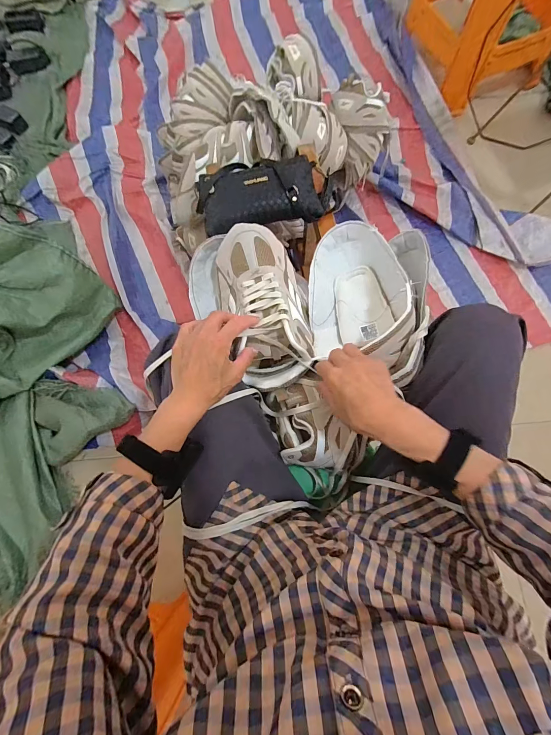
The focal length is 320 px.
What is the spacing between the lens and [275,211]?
1.855ft

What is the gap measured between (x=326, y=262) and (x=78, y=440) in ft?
2.18

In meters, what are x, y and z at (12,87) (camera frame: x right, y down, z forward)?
(-0.911, -0.971, 1.099)

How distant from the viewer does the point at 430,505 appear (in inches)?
15.14

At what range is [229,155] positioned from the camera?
2.189 feet

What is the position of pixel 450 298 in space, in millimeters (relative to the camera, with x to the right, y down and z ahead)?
(490, -194, 888)

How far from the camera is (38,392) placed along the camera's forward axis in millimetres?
767

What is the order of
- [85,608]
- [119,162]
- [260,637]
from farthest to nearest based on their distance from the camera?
[119,162] → [260,637] → [85,608]

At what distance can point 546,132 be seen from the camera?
1051 mm

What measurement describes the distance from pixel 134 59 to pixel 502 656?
169.1cm

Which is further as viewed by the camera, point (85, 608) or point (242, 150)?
point (242, 150)

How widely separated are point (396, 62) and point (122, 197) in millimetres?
1031

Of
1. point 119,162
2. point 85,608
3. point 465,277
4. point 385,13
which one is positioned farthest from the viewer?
point 385,13

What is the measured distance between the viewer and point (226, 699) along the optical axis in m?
0.20

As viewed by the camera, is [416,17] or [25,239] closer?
[25,239]

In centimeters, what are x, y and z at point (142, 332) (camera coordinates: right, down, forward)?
(-35.6, -9.4, 84.7)

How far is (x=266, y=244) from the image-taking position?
445 mm

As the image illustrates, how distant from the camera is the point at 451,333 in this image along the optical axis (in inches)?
15.52

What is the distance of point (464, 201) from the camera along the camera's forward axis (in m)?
0.92

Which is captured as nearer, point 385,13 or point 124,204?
point 124,204

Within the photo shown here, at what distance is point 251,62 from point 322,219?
1.00 m

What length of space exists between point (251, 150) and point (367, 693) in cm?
80.8

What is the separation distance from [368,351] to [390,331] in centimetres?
3.7
